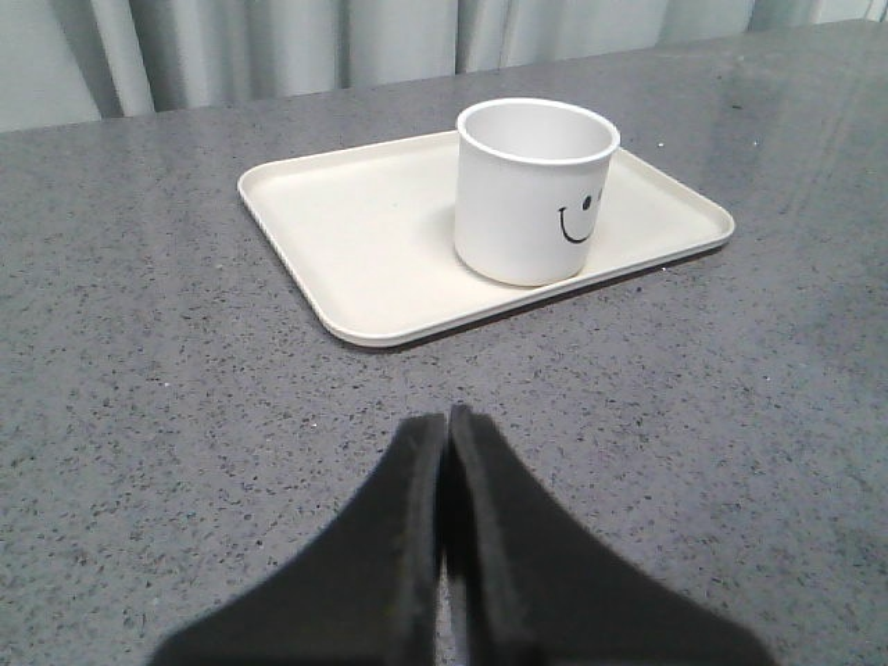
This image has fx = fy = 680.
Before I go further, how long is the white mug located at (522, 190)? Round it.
12 cm, roughly.
